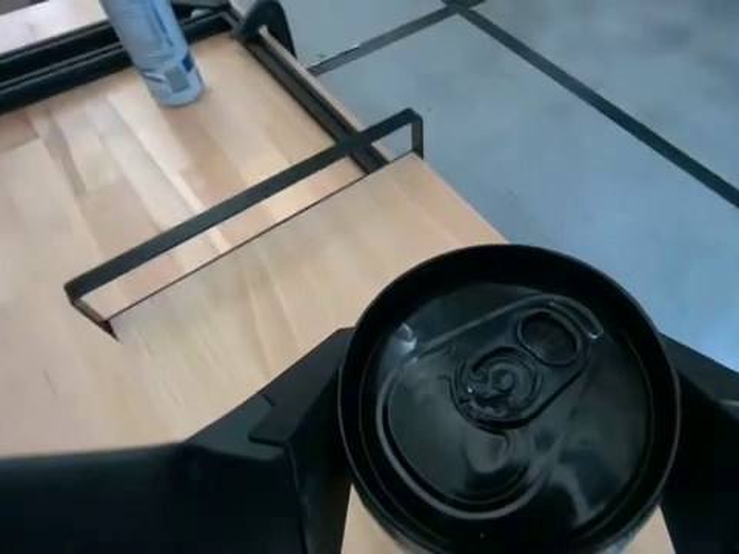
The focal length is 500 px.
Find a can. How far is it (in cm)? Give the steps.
Pixel: (147, 28)
Edge pixels: (132, 58), (183, 32)
Apparent span = sqrt((183 - 132)^2 + (58 - 32)^2) = 57 px
Actual span: about 5.6 cm
Depth = focal length * actual span / apparent span = 500 * 5.6 / 57 = 49.1 cm
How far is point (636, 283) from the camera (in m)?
1.41
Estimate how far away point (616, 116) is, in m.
1.76
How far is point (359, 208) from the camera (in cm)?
29.6
